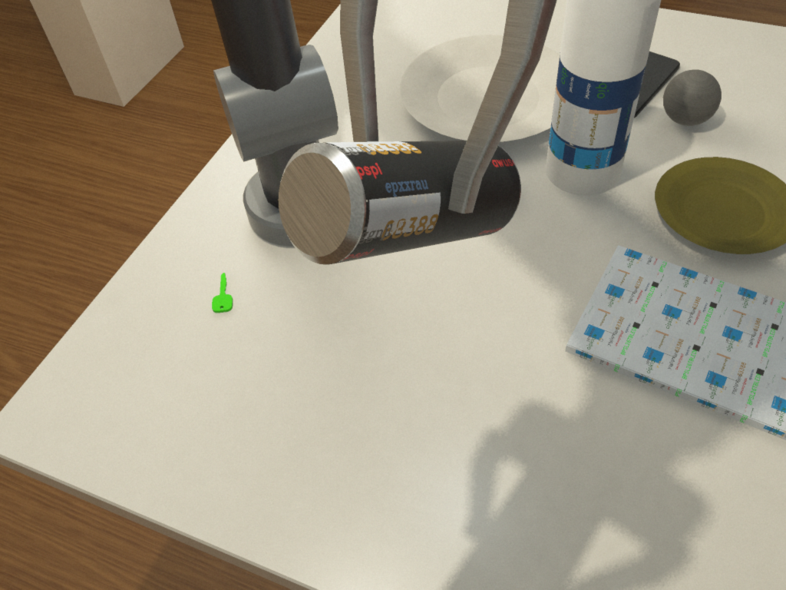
(1) Depth comparison between the ball at 691,97 and the spot at 404,47: which is farther?
Solution: It would be the spot at 404,47.
(2) Which is nearer in depth, the plate at 463,82 or the can at 387,198?
Solution: Should be the can.
(3) The key at 222,298 closer than 200 cm to the lens? Return a boolean.
Solution: True
(4) Hey, which is nearer the camera, the spot at 396,187 or the spot at 545,78?
Solution: The spot at 396,187, I think.
